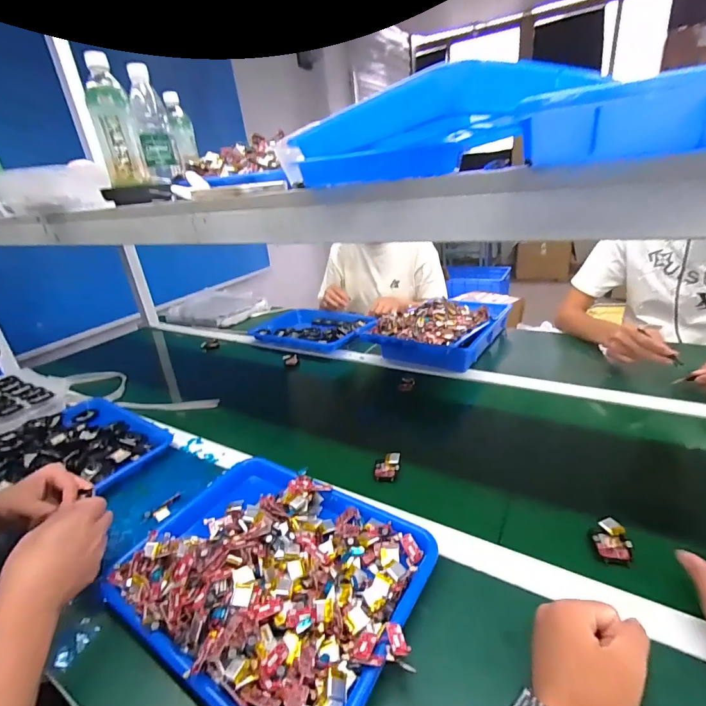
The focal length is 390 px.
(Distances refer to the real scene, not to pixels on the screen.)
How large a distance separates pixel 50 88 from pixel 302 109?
159.9 centimetres

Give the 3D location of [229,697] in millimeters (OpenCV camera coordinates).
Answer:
(-104, 290, 329)

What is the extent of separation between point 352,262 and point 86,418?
86.8cm

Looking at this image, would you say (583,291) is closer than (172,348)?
Yes

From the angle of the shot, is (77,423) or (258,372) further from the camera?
(258,372)

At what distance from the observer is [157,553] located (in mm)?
461

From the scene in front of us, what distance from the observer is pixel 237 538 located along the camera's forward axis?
1.418 ft

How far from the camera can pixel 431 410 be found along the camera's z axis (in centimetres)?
83.3

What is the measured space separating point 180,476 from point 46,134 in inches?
44.04

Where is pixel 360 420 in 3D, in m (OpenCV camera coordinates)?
(0.016, 0.142, 0.813)

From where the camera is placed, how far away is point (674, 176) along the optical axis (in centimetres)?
27.4

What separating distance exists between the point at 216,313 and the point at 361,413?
2.372 feet

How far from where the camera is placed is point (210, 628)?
1.231 feet

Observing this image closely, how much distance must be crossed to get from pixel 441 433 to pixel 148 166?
0.760 m

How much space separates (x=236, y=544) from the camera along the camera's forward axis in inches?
16.71

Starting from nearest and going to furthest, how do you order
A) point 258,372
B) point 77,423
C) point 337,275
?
point 77,423
point 258,372
point 337,275

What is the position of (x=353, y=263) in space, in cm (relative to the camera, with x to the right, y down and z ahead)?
(0.4, -30.3, 131.0)

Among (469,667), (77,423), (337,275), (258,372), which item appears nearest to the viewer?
(469,667)

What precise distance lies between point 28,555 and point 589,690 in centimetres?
48.5

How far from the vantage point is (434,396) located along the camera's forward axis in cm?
83.6

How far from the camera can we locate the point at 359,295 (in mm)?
1313

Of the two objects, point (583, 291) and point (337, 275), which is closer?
point (583, 291)

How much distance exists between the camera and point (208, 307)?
138.3cm
